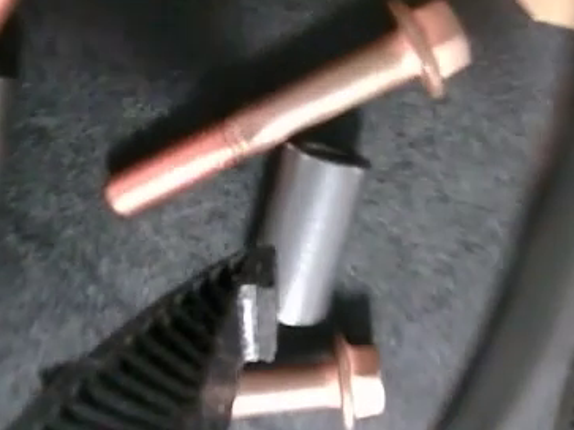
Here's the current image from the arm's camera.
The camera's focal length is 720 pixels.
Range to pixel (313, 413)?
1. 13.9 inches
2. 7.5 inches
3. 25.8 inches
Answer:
2
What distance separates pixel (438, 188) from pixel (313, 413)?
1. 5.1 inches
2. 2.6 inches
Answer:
2
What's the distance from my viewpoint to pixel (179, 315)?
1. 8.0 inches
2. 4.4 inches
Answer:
2
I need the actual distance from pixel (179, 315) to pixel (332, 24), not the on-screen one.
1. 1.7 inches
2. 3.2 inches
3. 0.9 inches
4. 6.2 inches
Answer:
2
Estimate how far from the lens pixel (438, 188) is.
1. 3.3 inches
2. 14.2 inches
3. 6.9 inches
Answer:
3
